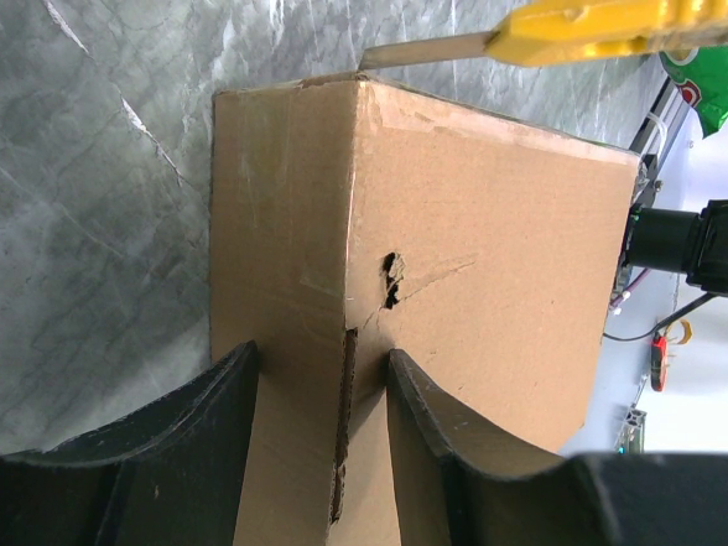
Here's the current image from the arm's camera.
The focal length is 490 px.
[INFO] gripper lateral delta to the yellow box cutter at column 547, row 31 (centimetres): 4.0 right
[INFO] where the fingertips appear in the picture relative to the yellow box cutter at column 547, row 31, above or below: below
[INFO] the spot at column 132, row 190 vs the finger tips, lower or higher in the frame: higher
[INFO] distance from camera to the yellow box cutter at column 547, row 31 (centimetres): 7.8
